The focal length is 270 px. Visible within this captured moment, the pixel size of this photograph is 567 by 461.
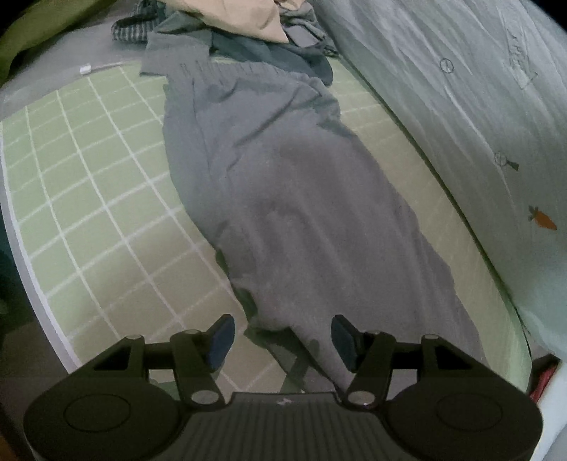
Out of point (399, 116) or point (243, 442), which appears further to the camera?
point (399, 116)

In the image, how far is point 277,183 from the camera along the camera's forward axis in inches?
9.96

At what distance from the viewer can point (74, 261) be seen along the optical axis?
14.3 cm

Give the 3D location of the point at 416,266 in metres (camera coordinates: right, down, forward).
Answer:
(0.162, 0.015, 0.296)

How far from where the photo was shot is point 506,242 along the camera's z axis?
37.3 centimetres

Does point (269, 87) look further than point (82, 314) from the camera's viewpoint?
Yes

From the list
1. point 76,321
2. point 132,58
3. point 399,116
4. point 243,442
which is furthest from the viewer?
point 399,116

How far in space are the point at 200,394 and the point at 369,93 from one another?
605 mm

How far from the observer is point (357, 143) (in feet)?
1.163

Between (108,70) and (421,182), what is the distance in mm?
514

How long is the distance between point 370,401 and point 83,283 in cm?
18.5

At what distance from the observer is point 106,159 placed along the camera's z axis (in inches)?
7.05

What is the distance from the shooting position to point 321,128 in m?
0.327

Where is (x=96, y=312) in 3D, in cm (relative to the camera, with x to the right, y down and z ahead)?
(-12.8, 3.9, 14.1)

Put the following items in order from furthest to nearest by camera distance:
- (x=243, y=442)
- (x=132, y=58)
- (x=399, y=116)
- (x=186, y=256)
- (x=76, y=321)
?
1. (x=399, y=116)
2. (x=132, y=58)
3. (x=186, y=256)
4. (x=76, y=321)
5. (x=243, y=442)

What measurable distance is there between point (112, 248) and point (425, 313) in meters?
0.323

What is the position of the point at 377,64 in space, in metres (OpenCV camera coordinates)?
(0.190, -0.394, 0.410)

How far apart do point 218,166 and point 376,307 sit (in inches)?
8.07

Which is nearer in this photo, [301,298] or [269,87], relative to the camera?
[301,298]

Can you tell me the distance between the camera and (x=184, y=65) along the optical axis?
10.27 inches

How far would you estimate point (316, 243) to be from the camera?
24.0cm

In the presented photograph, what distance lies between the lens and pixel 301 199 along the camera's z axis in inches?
10.14

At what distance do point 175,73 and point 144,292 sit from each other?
10.73 inches
